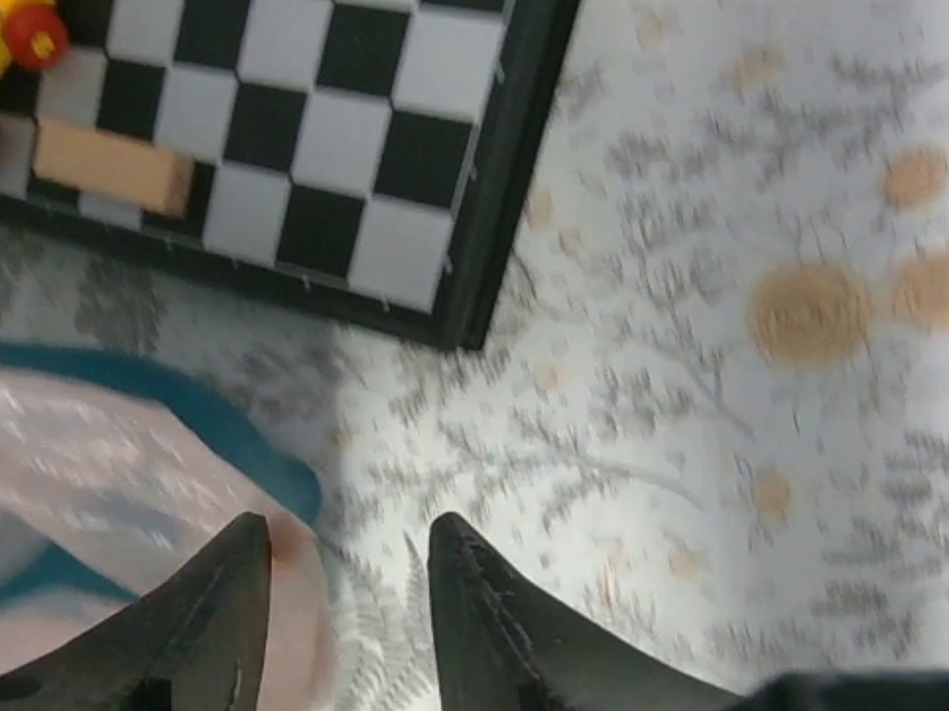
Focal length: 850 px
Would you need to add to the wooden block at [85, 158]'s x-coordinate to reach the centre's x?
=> yes
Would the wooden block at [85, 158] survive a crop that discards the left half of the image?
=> no
